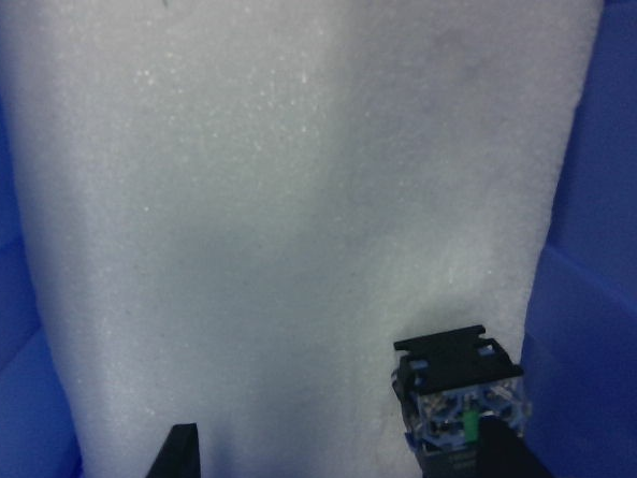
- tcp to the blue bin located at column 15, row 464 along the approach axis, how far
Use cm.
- approximately 0.9 cm
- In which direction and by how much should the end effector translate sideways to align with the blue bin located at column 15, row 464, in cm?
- left: 10.9 cm
